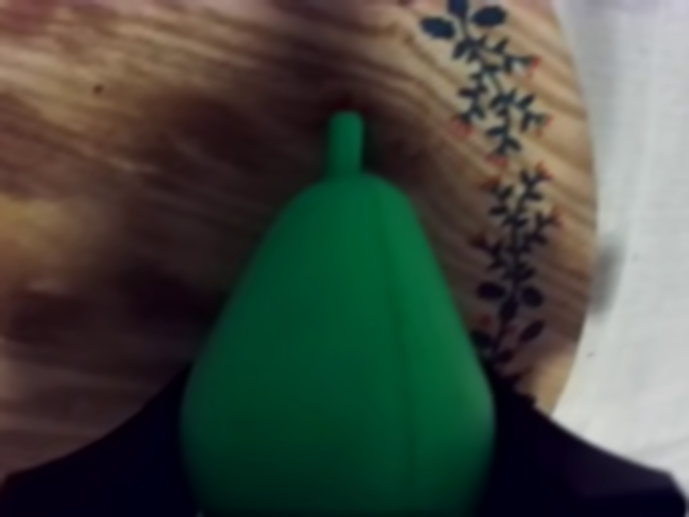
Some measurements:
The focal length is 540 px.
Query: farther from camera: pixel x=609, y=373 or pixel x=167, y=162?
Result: Pixel x=609, y=373
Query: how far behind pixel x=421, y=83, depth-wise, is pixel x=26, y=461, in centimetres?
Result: About 2.6 centimeters
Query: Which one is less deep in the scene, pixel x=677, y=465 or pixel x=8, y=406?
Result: Pixel x=8, y=406
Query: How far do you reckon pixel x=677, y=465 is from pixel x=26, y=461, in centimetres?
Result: About 24.5 centimeters
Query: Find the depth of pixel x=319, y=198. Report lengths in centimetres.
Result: About 9.3 centimeters
